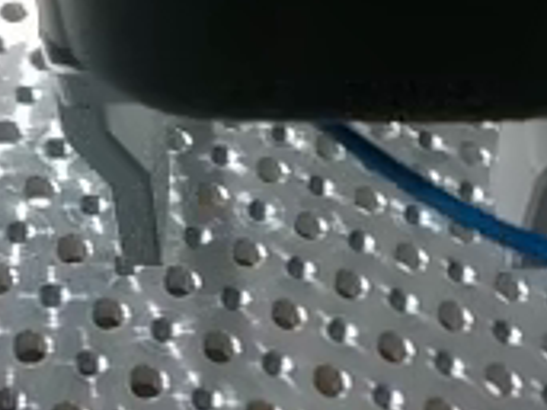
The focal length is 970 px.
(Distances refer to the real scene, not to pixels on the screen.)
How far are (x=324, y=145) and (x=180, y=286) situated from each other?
6.2 cm

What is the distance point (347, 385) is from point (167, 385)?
4.4 centimetres

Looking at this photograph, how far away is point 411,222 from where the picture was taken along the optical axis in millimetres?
271

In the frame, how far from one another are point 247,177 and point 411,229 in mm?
47

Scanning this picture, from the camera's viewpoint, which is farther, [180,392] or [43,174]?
[43,174]

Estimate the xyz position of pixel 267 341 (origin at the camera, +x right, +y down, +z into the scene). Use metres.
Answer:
(-0.002, 0.034, 0.242)

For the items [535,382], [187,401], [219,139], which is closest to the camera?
[187,401]

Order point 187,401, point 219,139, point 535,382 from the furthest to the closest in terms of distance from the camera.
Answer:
1. point 219,139
2. point 535,382
3. point 187,401

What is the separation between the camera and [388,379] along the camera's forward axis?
24.2cm

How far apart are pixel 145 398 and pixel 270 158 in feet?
0.262

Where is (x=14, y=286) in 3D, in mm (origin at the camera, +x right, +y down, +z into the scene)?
(-63, 20, 237)

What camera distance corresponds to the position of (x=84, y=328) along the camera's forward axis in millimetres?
235

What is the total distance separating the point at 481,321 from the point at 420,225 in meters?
0.031

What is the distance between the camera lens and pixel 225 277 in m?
0.250

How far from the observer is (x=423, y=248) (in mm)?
267

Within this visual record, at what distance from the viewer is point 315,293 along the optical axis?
0.827 ft

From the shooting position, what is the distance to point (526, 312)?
262mm

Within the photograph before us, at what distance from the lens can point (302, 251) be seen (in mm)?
258

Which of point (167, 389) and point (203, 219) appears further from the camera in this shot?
point (203, 219)

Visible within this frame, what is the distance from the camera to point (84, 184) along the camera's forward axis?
25.7 centimetres

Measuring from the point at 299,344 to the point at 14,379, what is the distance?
0.069 meters

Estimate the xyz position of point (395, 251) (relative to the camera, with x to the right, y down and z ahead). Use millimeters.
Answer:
(33, 13, 264)

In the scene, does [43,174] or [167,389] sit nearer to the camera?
[167,389]
